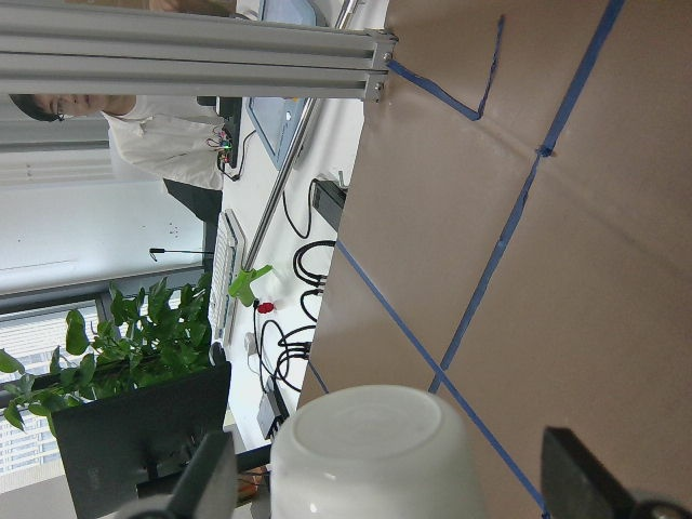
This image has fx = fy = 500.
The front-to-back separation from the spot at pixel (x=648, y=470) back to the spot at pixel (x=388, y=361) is 26.6cm.
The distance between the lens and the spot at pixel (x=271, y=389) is 117.6cm.
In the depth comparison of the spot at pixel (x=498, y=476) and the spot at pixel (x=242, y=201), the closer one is the spot at pixel (x=498, y=476).
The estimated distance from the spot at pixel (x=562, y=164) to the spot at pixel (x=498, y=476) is 29.2cm.
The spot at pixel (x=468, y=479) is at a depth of 13.9cm.
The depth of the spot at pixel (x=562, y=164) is 36.7cm.
